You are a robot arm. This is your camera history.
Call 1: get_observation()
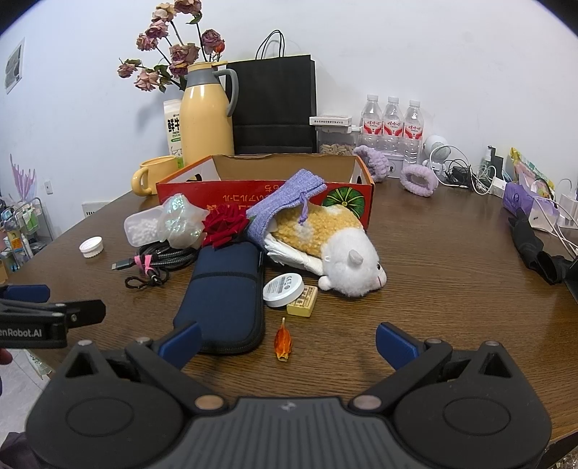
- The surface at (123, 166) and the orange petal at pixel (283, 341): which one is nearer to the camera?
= orange petal at pixel (283, 341)
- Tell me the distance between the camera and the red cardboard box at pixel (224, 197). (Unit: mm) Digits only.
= 369
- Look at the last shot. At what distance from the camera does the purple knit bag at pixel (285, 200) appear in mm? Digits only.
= 252
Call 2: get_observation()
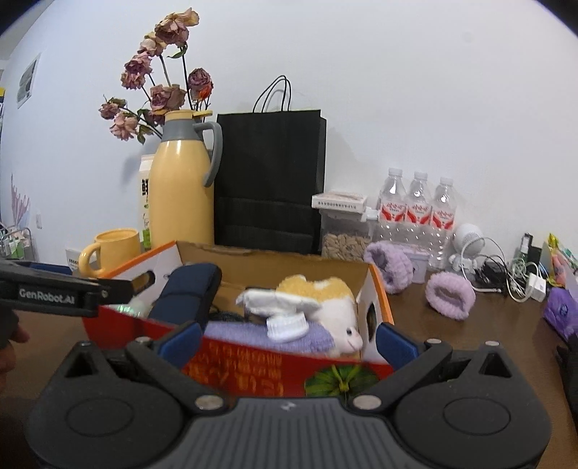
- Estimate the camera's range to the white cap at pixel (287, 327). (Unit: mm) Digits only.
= 240
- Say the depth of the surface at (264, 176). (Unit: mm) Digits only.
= 557
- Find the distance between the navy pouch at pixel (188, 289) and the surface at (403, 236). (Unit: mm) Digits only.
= 476
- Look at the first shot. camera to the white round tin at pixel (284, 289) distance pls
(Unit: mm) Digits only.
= 236
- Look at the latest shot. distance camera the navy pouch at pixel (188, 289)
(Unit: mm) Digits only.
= 280
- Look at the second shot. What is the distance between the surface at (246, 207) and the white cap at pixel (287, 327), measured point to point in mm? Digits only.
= 398
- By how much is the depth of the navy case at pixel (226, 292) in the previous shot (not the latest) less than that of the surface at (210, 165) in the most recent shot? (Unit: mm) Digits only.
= 234
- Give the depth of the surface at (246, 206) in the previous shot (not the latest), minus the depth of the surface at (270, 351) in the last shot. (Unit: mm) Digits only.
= 185
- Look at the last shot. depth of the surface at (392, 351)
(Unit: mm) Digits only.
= 114
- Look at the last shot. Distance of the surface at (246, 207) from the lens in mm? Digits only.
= 584
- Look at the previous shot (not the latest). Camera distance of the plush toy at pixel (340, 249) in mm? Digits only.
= 246
